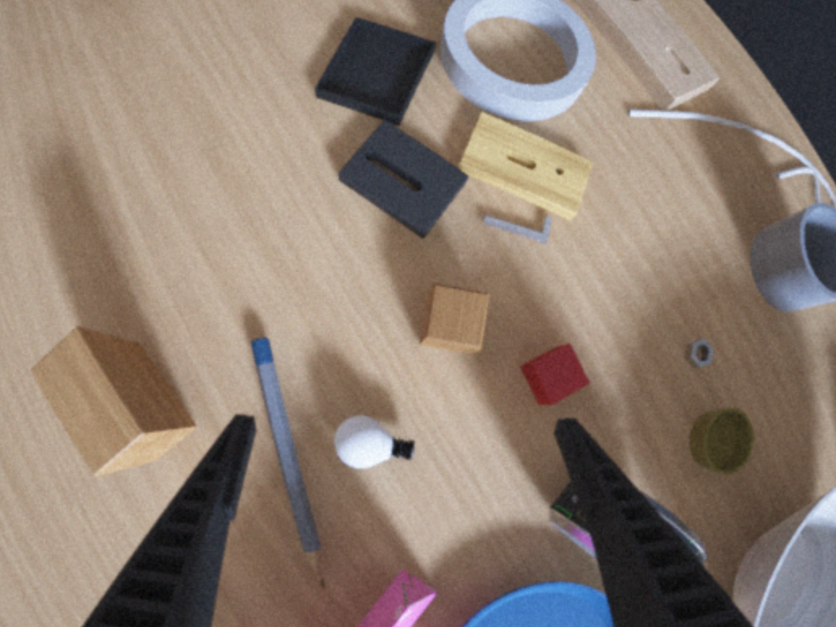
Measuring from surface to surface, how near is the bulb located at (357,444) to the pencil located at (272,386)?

About 0.9 inches.

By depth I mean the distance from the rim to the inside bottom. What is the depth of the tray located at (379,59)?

About 0.4 inches.

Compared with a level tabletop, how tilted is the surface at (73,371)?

About 0 deg.

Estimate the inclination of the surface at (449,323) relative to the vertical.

About 90 deg.

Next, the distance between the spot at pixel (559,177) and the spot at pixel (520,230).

About 1.7 inches.

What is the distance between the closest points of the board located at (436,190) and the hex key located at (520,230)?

About 0.8 inches.

